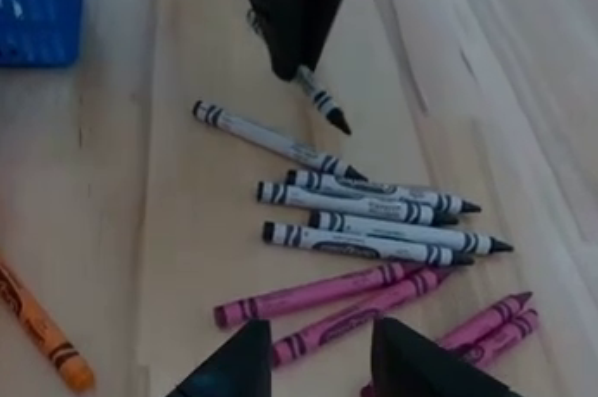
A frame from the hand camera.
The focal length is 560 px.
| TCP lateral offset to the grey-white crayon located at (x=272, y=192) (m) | left 0.008 |
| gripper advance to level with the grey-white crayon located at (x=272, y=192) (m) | 0.143 |
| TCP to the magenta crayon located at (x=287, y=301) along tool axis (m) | 0.099 |
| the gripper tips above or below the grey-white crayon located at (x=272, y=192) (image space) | below |
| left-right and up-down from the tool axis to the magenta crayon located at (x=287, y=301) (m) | left 0.002 and down 0.040 |
